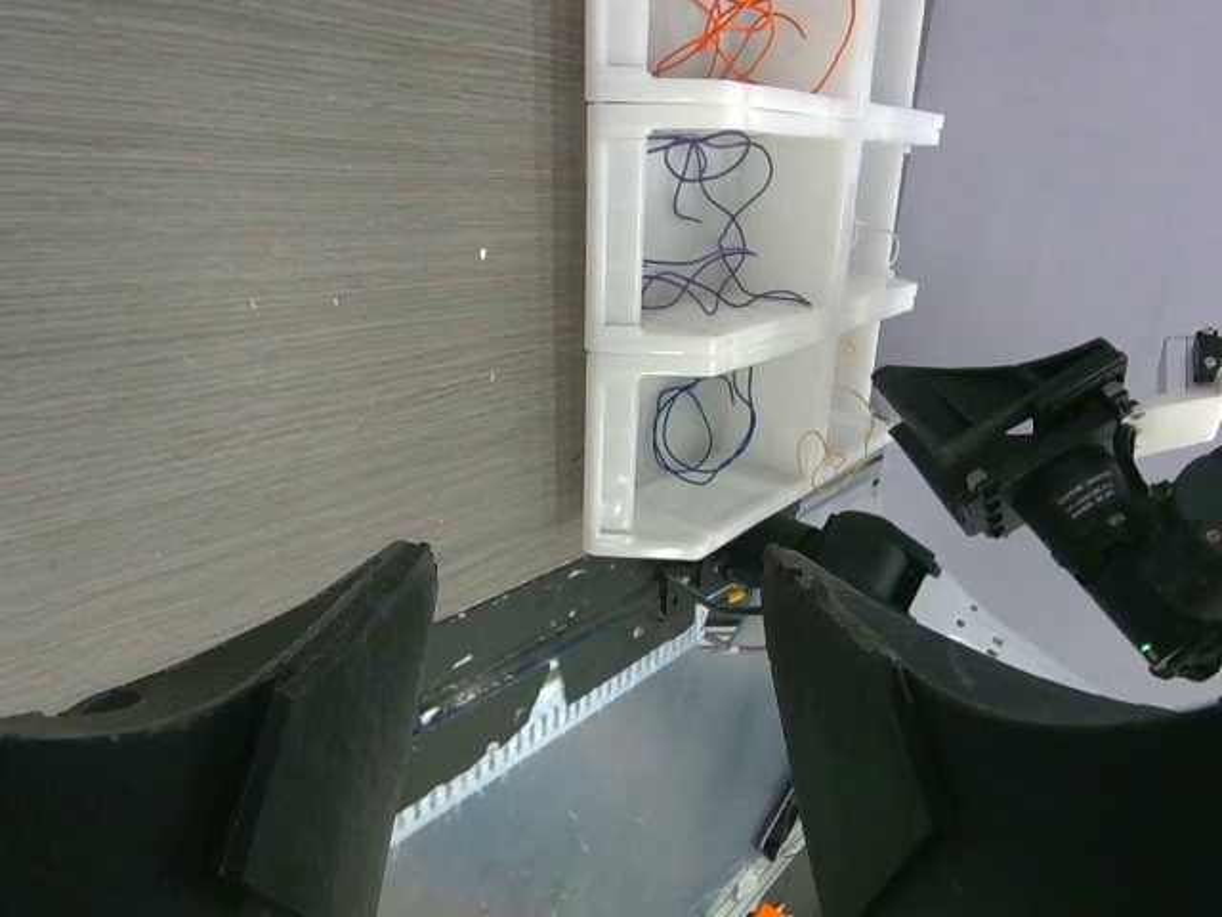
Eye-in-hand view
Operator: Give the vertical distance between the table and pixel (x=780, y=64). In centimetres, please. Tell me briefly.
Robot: It's 3.2 centimeters up.
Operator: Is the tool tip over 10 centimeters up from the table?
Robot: yes
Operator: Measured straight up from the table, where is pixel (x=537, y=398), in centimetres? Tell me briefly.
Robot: It's 0.0 centimeters up.
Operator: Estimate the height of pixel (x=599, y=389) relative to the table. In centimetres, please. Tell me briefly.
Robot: It's 3.2 centimeters up.
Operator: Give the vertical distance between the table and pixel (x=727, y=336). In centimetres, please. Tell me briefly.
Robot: Its height is 7.7 centimeters.
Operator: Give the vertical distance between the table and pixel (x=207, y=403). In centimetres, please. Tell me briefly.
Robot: Its height is 0.0 centimeters.
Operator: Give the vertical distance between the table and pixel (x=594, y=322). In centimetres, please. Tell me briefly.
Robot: Its height is 3.0 centimeters.
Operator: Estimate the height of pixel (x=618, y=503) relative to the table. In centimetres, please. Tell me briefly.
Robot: Its height is 3.9 centimeters.
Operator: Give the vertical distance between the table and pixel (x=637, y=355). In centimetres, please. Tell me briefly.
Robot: Its height is 4.8 centimeters.
